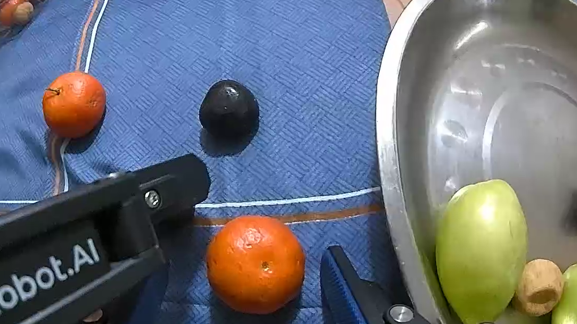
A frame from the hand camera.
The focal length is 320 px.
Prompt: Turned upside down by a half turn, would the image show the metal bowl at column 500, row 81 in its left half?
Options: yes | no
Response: yes

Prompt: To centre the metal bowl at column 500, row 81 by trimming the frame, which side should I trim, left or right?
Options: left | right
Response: left

